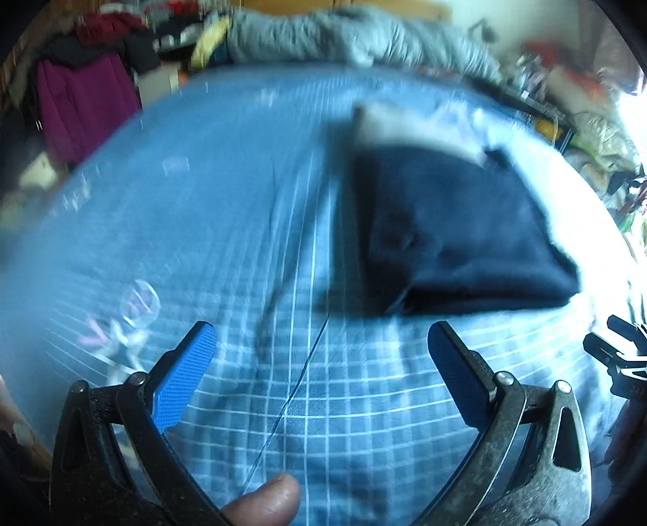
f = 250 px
What's the z-distance of the cloth seen at (457,230) from the camera? 17.5 centimetres from the camera.
Depth check: which is nearer the camera, pixel (182,189) or pixel (372,364)? Pixel (372,364) is closer to the camera.
Distance of pixel (431,406) from the lens? Close to 13.3 centimetres.
From the camera, how far is pixel (415,450)? Approximately 11.5 centimetres.
Find the distance between pixel (139,115) and the camera. Pixel (139,115) sits about 54.1 centimetres away.
Tell me the distance from the viewpoint to pixel (138,334). 15.7 centimetres, roughly.
